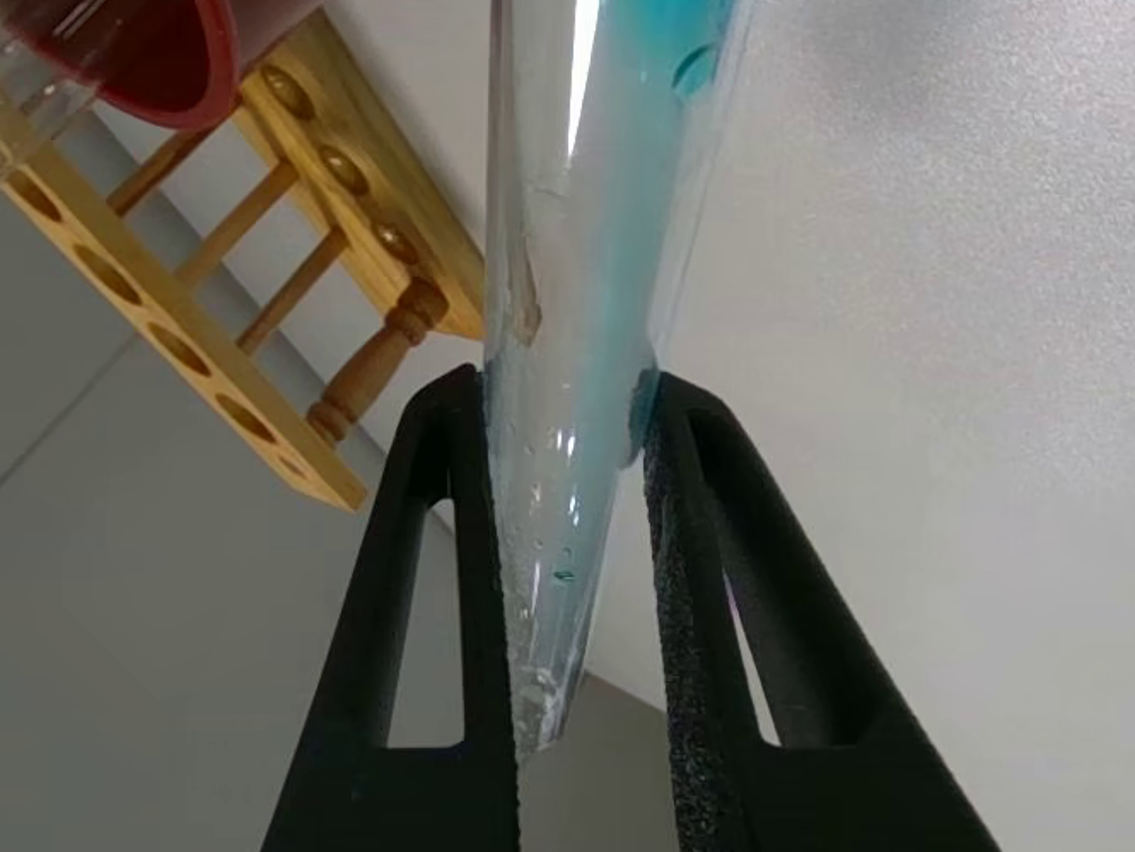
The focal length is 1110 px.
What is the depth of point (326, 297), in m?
0.478
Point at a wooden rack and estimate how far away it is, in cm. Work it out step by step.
Position in the image: (347, 169)
Endpoints: (127, 317), (370, 82)
Apparent size = √((370 - 127)² + (317 - 82)²) = 338 px
Actual size ≈ 9.3 cm
Distance = focal length × actual size / apparent size = 1110 × 9.3 / 338 = 30.5 cm
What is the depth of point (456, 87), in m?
0.281
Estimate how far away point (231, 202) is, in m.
0.454
